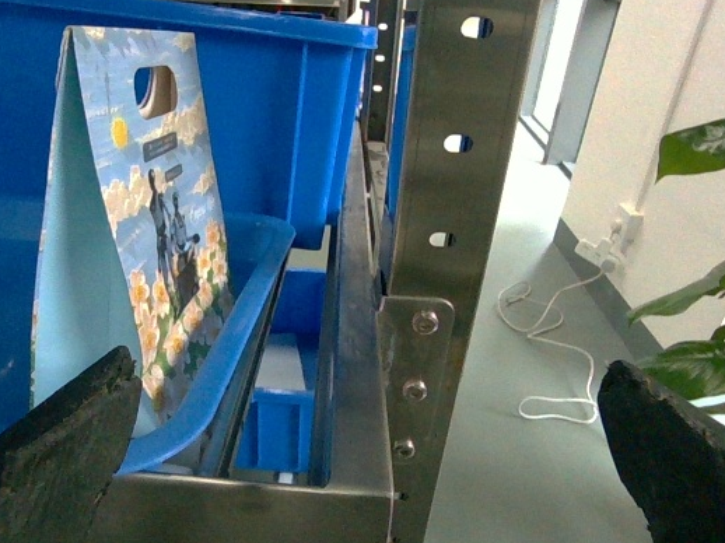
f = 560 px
the blue tray at (259,298) left-right relation to gripper ... left
TCP lateral offset to the flower gift bag at (142,244) ... left by 7.9 cm
